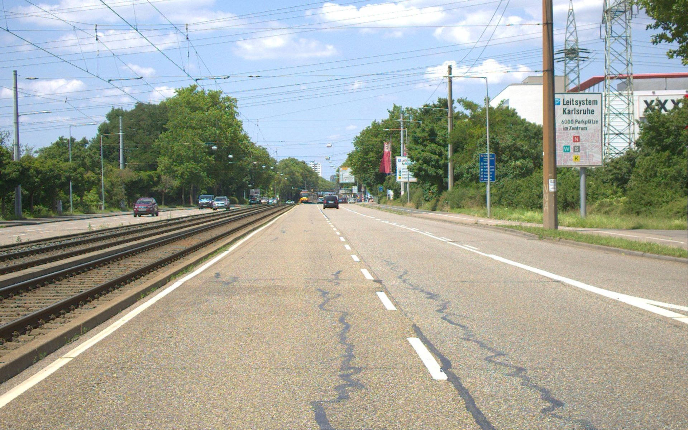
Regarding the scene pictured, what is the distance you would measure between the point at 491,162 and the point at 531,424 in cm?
7220

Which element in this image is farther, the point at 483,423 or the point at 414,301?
the point at 414,301

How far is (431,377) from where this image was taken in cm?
1024

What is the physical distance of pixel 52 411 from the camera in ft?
28.0

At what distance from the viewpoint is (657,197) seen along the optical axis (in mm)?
61892

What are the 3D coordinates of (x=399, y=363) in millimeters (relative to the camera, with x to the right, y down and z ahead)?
(515, 1364, 11014)

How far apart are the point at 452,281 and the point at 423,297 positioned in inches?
124

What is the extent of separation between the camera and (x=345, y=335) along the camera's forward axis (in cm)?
1327

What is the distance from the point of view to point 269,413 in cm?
855

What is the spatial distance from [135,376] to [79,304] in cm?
767

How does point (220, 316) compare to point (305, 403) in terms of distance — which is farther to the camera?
point (220, 316)

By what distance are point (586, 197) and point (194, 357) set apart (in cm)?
6028

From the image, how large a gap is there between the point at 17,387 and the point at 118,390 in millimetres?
816

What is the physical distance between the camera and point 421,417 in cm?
837

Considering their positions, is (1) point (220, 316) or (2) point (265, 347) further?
(1) point (220, 316)

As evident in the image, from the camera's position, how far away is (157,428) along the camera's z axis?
800 cm

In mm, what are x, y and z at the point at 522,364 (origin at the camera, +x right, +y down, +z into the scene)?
(1630, 1375, 11069)

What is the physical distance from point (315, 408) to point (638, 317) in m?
7.42

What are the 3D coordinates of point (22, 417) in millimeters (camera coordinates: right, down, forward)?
(-2165, 1394, 8329)

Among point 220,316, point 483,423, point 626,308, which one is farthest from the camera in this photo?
point 626,308

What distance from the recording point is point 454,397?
9.22m

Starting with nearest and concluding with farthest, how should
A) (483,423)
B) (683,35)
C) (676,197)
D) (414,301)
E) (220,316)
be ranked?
(483,423) < (220,316) < (414,301) < (683,35) < (676,197)

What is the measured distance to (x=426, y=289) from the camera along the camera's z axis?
19.6 metres
